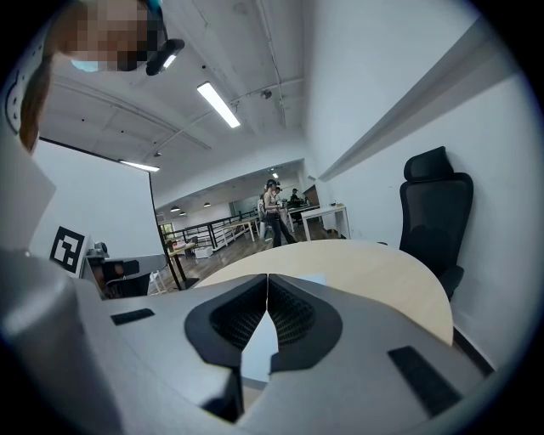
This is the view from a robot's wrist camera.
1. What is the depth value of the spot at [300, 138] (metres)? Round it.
3.2
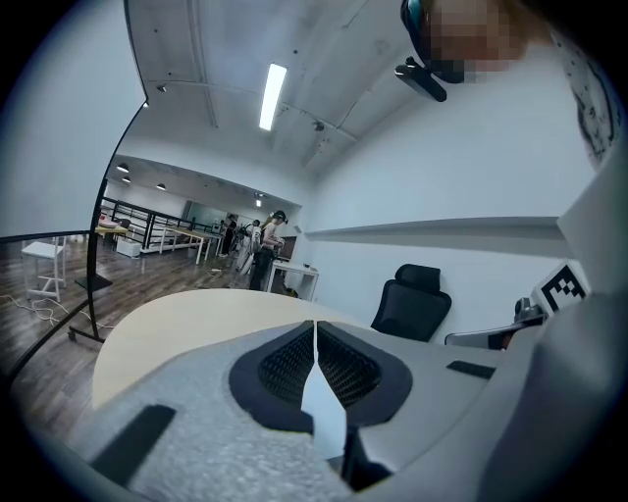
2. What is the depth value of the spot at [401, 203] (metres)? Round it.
1.1
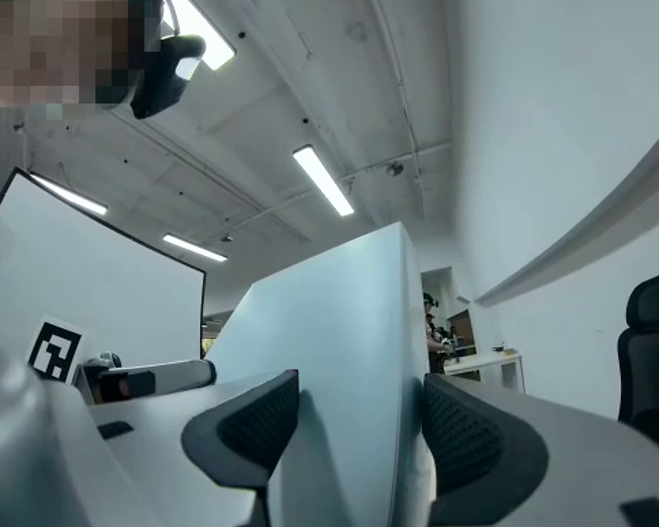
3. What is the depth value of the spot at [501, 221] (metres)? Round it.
1.2
